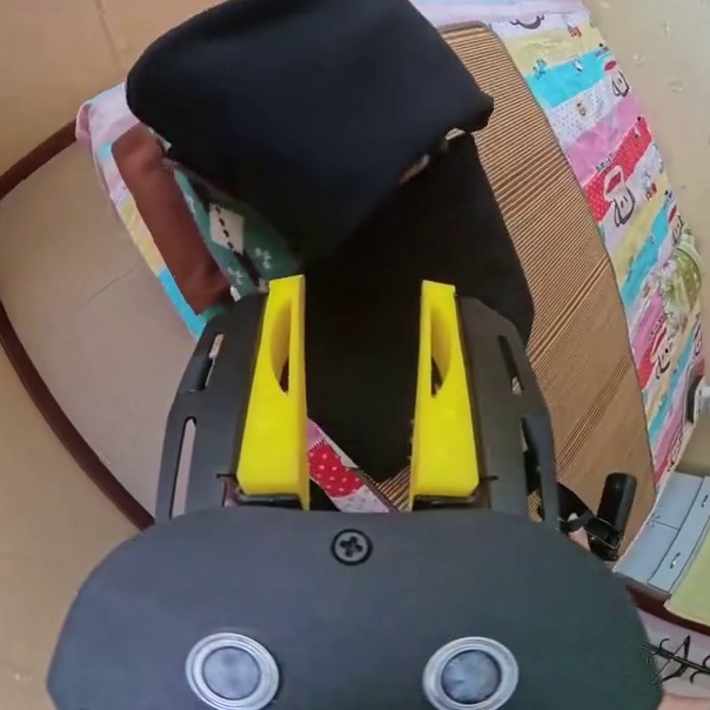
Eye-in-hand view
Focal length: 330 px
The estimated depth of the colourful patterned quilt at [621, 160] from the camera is 70.4 centimeters.
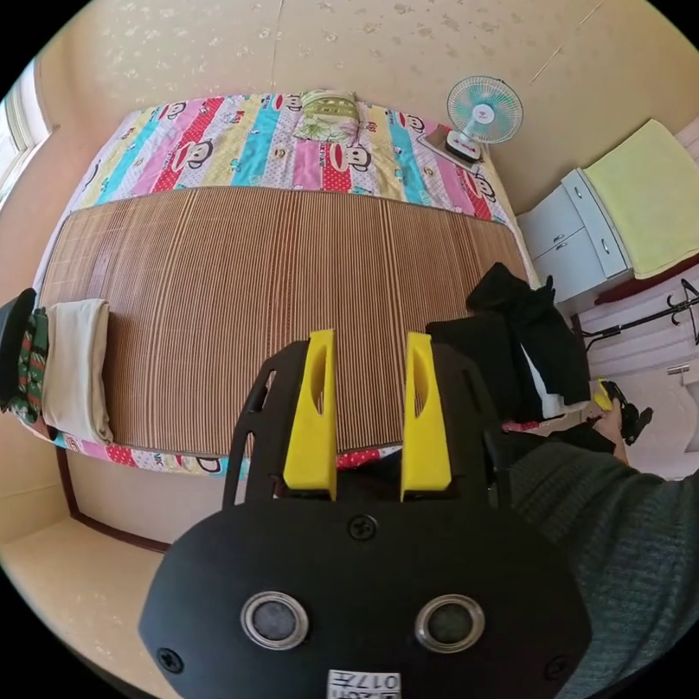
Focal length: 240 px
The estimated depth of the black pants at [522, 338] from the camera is 69.7 centimeters.
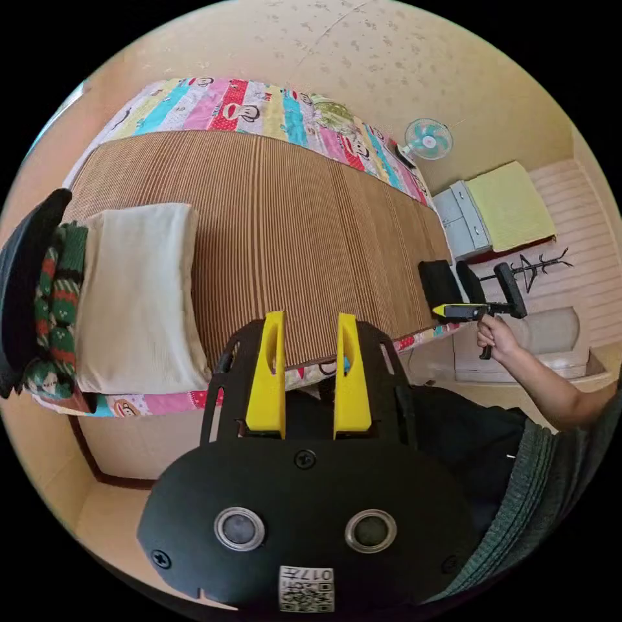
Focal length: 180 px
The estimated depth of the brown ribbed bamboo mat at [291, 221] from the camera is 56.6 centimeters.
